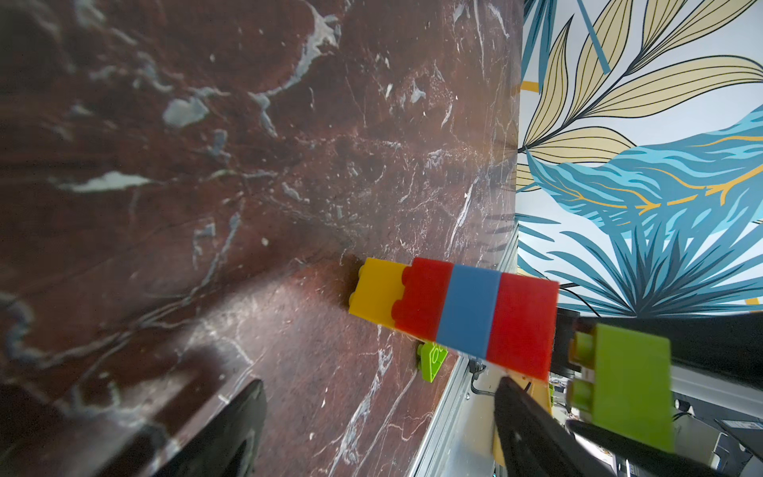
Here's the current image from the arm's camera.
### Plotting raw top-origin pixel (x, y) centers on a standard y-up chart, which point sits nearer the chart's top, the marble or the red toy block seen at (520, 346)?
the red toy block

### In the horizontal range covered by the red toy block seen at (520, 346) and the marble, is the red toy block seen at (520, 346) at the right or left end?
right

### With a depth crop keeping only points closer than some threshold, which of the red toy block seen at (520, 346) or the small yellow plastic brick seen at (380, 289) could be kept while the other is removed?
the red toy block

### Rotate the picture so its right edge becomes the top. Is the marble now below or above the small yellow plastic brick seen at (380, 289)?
below

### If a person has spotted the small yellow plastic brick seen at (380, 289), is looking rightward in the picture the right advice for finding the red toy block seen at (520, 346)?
yes

